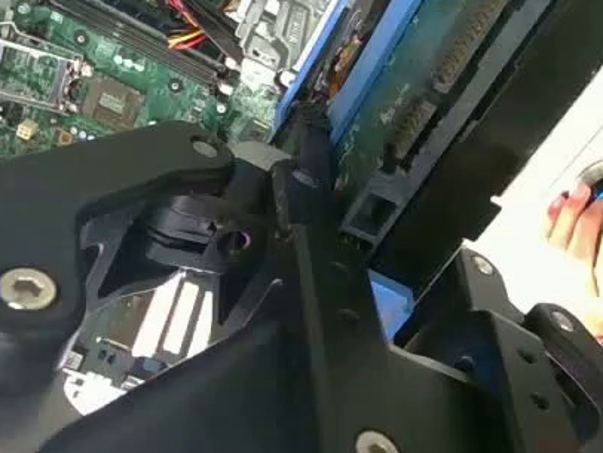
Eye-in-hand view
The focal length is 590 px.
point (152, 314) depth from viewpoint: 20.0 inches
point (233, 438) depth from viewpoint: 2.6 inches
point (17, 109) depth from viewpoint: 18.4 inches
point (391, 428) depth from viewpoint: 2.6 inches
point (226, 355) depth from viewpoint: 3.0 inches
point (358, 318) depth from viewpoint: 3.2 inches
